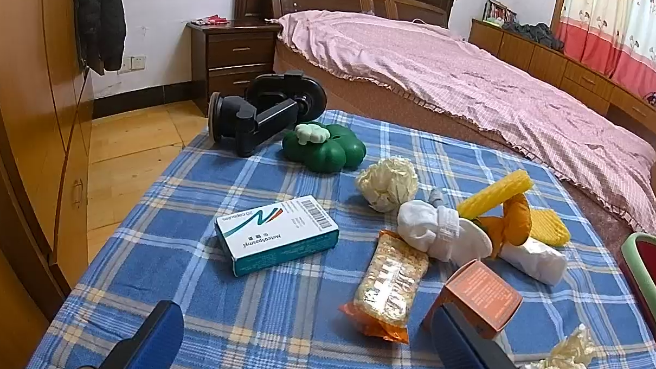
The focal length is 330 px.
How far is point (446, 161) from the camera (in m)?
0.432
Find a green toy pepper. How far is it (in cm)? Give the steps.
Position in the image: (341, 151)
Edges: (282, 144), (366, 152)
Span in the image = √((366 − 282)² + (152 − 144)²) = 84 px
Actual span ≈ 9.6 cm
Distance = focal length × actual span ÷ span in the image = 330 × 9.6 ÷ 84 = 37.7 cm
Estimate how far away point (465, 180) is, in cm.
39.9
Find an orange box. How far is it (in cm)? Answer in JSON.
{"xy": [477, 291], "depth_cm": 19.3}
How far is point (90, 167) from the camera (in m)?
1.294
